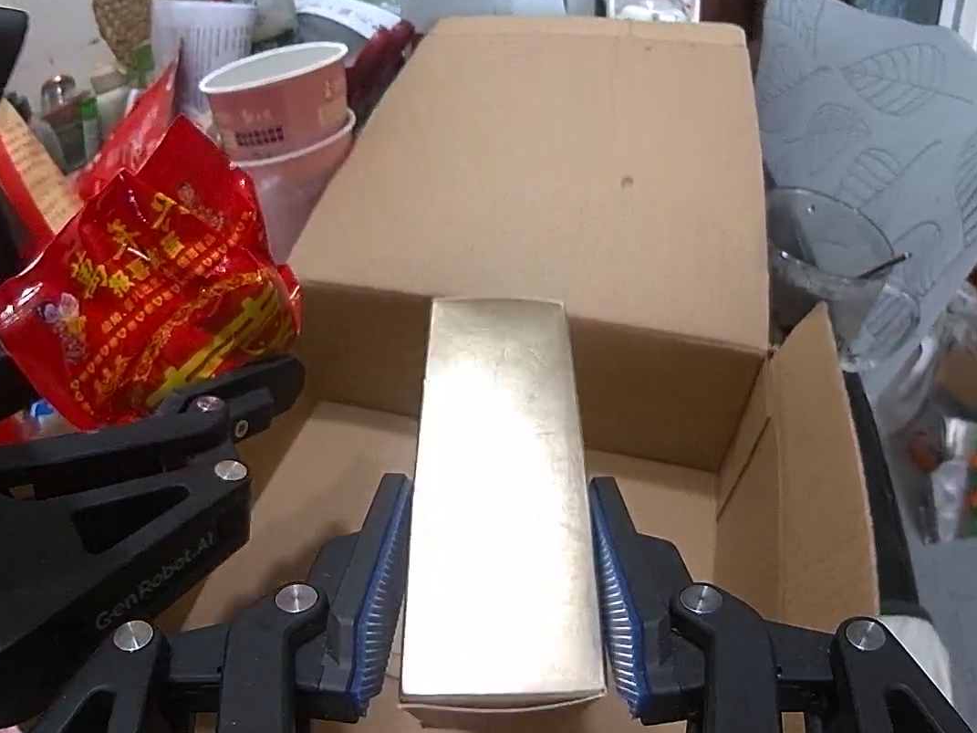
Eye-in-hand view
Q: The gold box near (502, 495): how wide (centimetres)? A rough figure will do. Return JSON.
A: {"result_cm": 3}
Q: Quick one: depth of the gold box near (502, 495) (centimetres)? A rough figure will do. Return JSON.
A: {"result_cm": 11}
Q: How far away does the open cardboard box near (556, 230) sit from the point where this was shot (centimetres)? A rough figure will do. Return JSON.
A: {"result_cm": 25}
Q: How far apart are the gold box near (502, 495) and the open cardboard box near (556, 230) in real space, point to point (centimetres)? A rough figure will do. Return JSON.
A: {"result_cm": 17}
